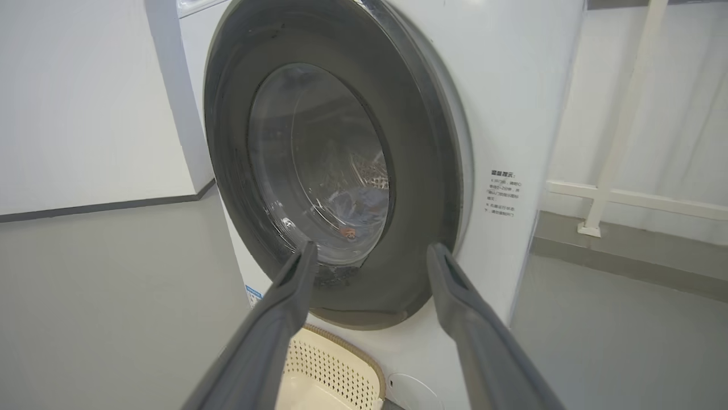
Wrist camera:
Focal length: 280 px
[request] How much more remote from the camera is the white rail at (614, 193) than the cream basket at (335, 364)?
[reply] 31.8 cm, approximately.
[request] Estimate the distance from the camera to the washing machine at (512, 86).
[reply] 24.0 cm, roughly.
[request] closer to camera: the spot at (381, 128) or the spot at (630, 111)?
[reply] The spot at (381, 128) is closer.
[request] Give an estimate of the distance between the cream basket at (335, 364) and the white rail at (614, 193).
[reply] Best guess: 95.5 cm.
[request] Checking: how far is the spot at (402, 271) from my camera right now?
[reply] Around 32.8 cm.
